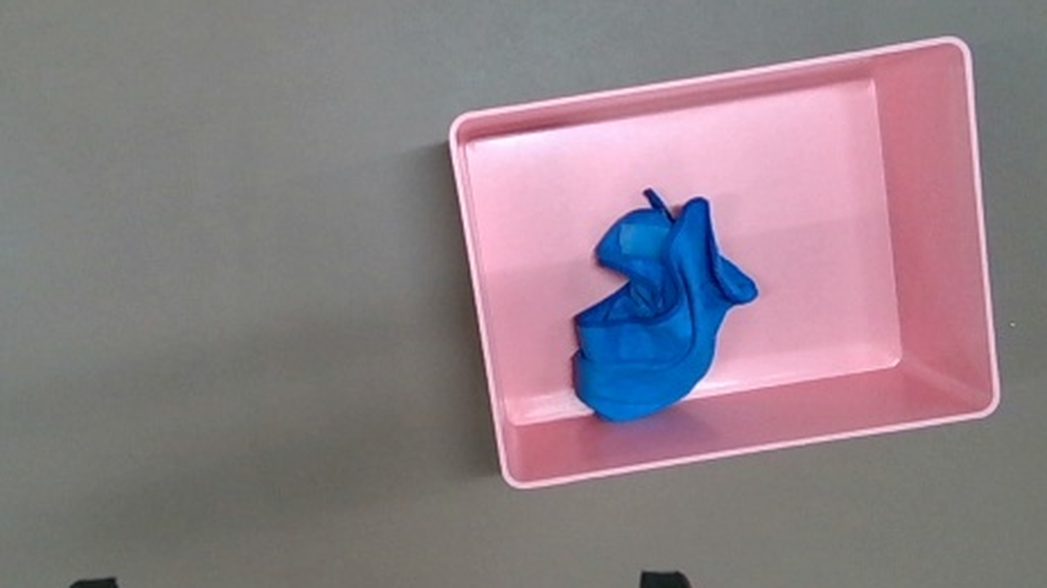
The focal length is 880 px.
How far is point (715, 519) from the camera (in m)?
0.661
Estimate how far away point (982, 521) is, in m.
0.659
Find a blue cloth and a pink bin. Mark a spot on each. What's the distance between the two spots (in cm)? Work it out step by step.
Blue cloth: pixel (647, 338), depth ≈ 61.5 cm
Pink bin: pixel (833, 166), depth ≈ 62.5 cm
Offset in the image plane ≈ 18.3 cm
Depth offset = 62.5 - 61.5 = 1.0 cm
Total distance = sqrt(offset in the image plane^2 + depth offset^2) = sqrt(18.3^2 + 1.0^2) = 18.3 cm
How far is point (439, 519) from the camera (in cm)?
66.3
